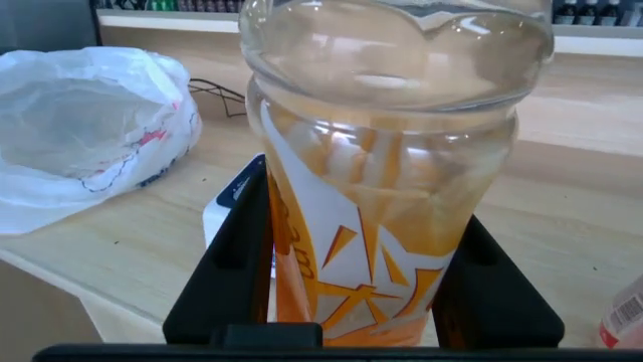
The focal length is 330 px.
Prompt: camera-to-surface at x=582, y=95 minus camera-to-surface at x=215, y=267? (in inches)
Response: It's 14.1 in farther away.

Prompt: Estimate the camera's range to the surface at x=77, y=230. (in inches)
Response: It's 14.4 in away.

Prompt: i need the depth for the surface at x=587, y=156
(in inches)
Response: About 17.8 in from the camera.

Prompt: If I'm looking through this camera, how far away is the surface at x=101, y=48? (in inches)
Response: Its depth is about 20.1 in.

